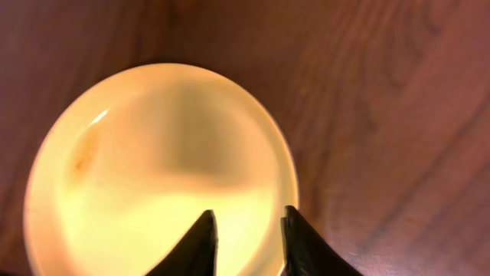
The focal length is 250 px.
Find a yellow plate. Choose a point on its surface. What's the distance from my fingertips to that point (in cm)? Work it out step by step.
Where the fingertips would meet: at (242, 228), depth ≈ 9.5 cm
Yellow plate: at (164, 148), depth ≈ 19.3 cm
Forward = object depth − fingertip depth = 19.3 − 9.5 = 9.8 cm
Right of the fingertips ≈ -6.1 cm
Down from the fingertips ≈ -2.6 cm
Total distance = √(forward² + right² + down²) = √(9.8² + (-6.1)² + (-2.6)²) = 11.8 cm
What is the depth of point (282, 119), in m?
0.188
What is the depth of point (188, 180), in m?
0.189
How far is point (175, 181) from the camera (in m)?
0.190
